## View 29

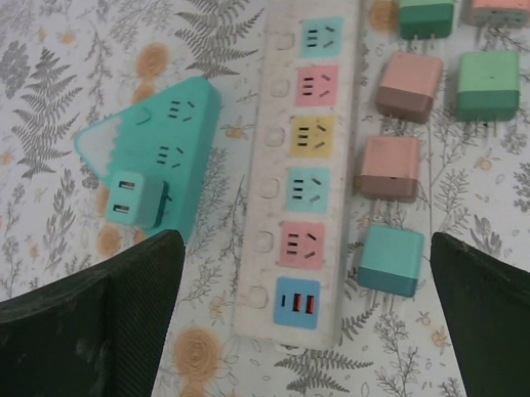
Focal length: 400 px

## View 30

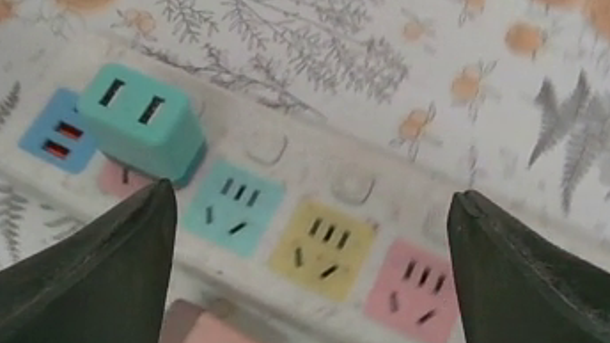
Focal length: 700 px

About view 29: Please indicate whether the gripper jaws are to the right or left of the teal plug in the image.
left
